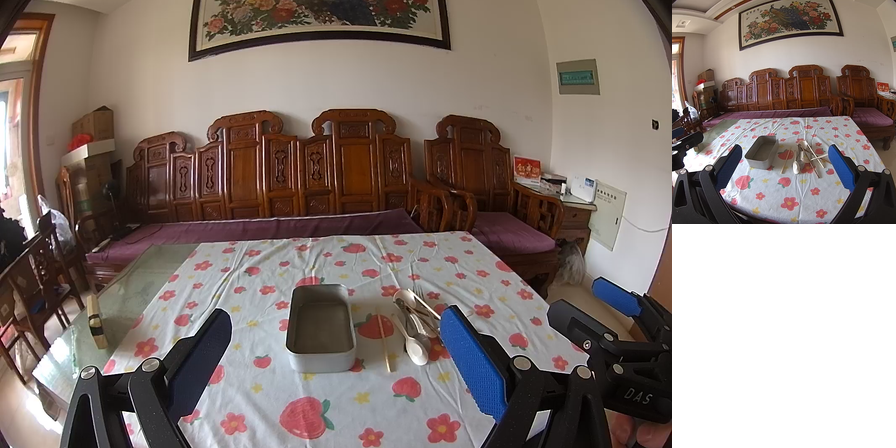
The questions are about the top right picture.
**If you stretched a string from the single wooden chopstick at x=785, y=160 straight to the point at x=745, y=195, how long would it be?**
9.8 inches

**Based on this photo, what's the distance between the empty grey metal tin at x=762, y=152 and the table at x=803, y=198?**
13.0 inches

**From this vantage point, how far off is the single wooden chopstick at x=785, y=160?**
18.0 inches

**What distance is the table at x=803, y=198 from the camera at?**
10.3 inches

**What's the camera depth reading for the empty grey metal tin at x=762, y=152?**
20.9 inches

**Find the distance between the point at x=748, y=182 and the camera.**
13.6 inches

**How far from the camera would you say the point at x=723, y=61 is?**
69.4 inches

